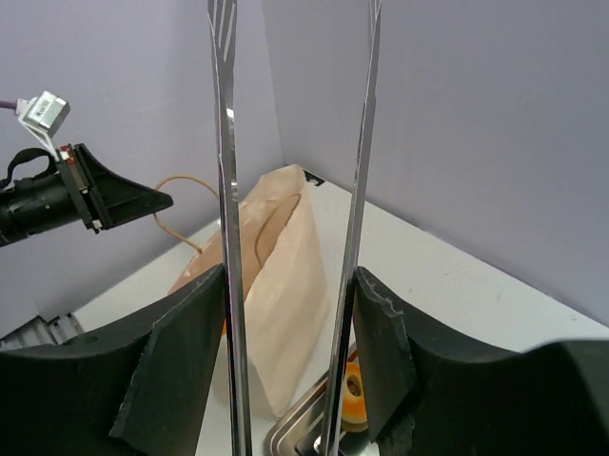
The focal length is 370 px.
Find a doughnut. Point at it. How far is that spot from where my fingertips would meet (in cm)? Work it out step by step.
Where the fingertips would meet: at (288, 275), depth ≈ 14.9 cm
Doughnut: at (354, 406), depth ≈ 59.2 cm
Ahead = object depth - fingertip depth = 59.2 - 14.9 = 44.3 cm
Right of the fingertips ≈ 8.5 cm
Down from the fingertips ≈ 25.9 cm
Total distance = √(ahead² + right² + down²) = √(44.3² + 8.5² + 25.9²) = 52.0 cm
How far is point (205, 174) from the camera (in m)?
0.95
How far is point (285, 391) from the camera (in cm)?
58.8
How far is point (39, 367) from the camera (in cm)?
4.5
